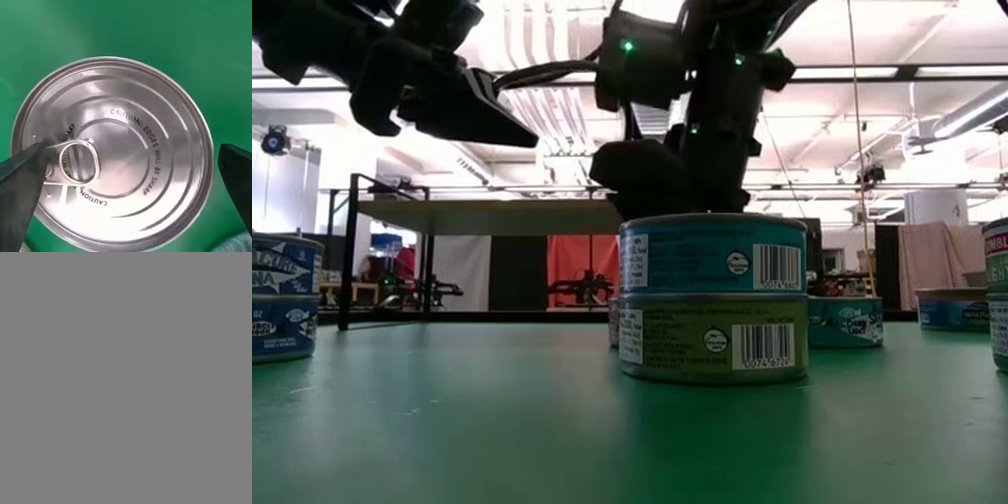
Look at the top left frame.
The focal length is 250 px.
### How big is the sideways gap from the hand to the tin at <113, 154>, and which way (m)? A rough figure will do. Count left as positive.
0.01

